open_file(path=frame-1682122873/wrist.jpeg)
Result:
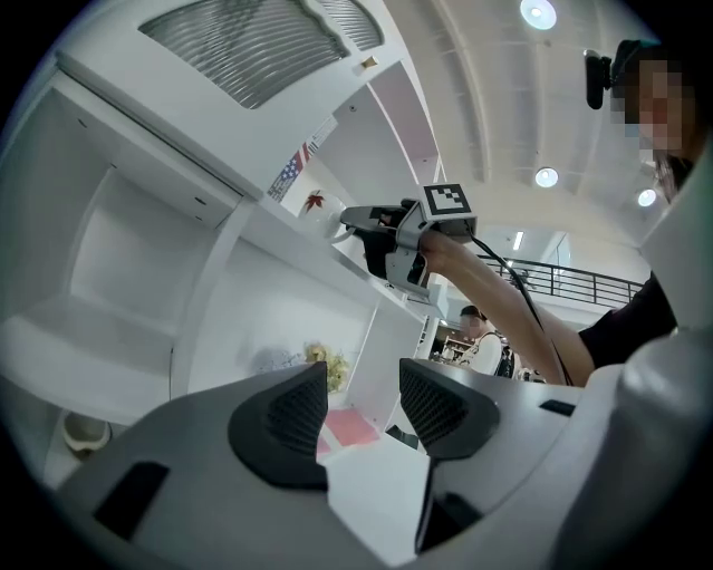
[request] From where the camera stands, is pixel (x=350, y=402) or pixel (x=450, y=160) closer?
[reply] pixel (x=350, y=402)
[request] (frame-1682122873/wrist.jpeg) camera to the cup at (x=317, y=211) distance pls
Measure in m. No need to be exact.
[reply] approximately 0.26 m
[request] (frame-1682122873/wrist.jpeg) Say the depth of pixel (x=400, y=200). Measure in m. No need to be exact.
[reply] approximately 0.49 m
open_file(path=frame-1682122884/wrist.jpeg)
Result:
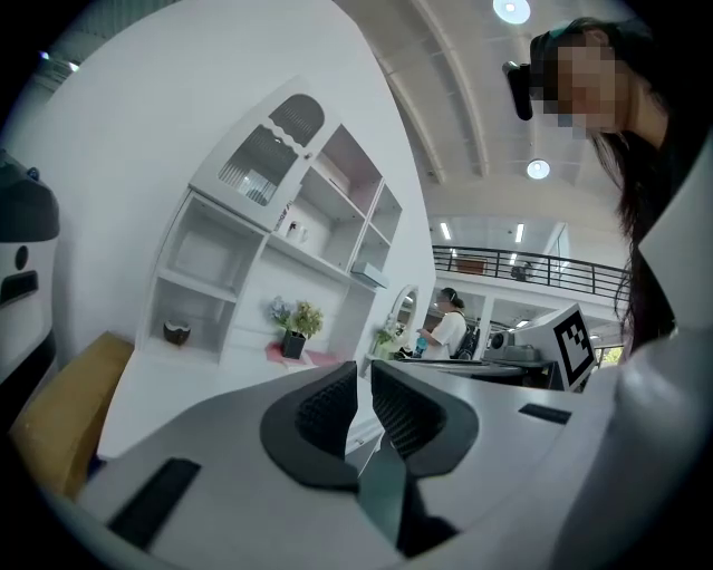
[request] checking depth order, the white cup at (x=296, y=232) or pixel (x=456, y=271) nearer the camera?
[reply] the white cup at (x=296, y=232)
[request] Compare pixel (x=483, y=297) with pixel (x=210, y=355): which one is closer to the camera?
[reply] pixel (x=210, y=355)
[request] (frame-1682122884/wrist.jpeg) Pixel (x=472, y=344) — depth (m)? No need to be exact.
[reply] approximately 1.25 m
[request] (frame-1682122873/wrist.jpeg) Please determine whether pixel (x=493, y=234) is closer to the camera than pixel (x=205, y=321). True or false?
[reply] false
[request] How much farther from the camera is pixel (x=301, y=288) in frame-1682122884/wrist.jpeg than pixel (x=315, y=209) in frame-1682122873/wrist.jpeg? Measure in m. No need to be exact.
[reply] 0.67 m
